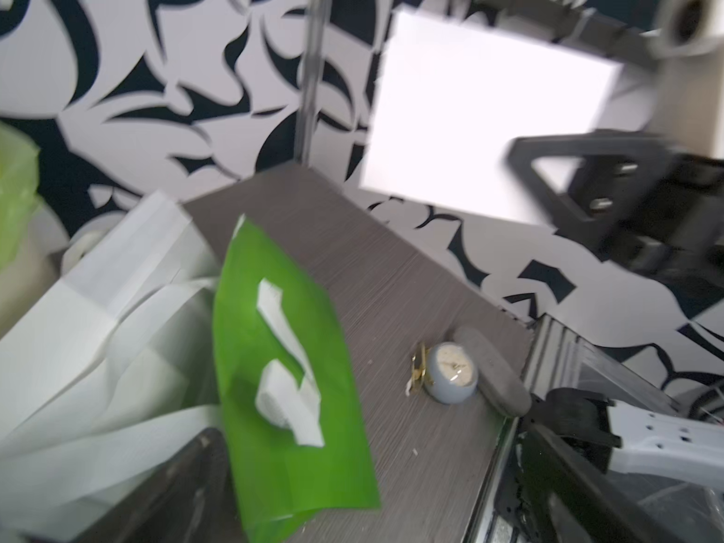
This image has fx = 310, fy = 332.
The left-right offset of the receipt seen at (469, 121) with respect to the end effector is 0.058 m to the right.
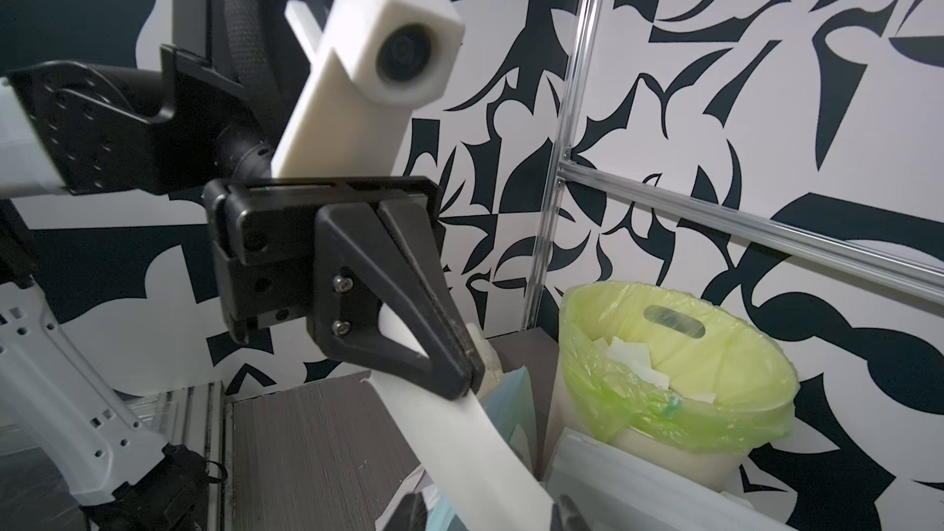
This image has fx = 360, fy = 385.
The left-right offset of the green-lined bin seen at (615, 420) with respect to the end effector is 0.116 m to the right.
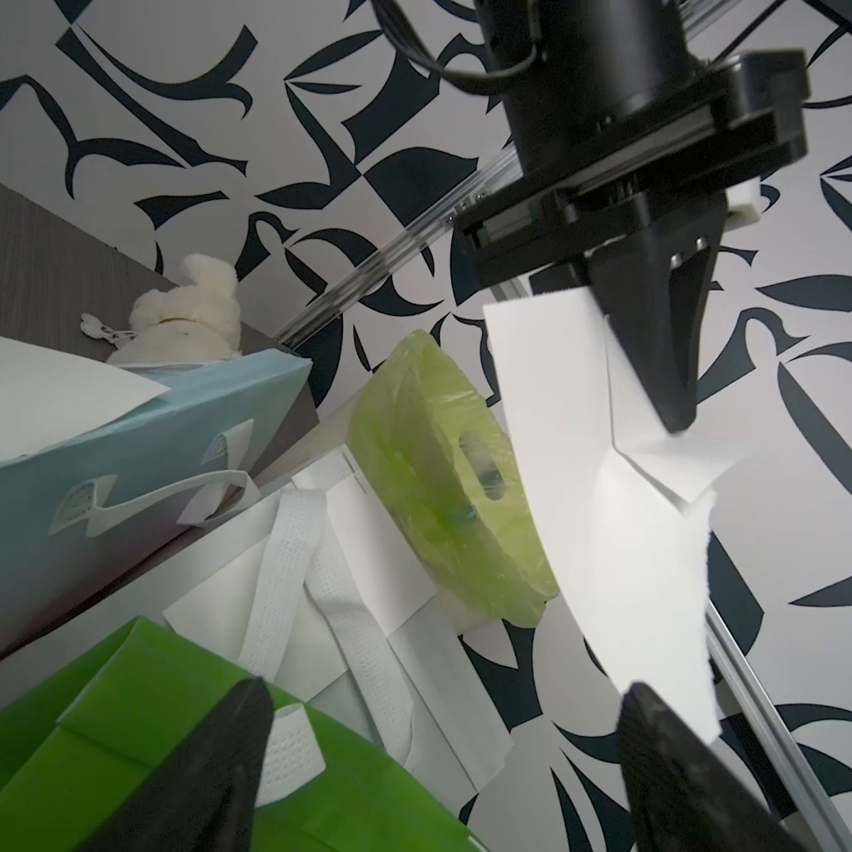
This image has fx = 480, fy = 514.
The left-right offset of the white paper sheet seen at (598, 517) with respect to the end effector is 0.043 m to the right.
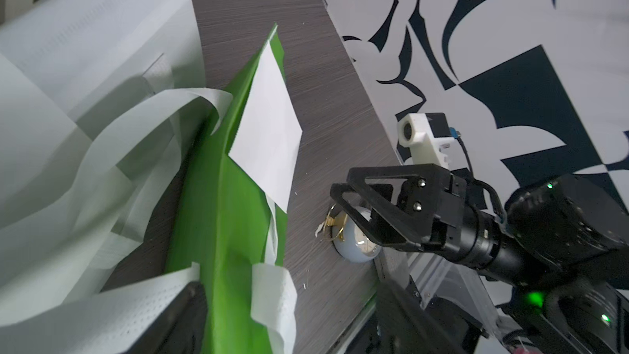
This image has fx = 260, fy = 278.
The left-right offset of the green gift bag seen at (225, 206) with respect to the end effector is 0.036 m to the left.
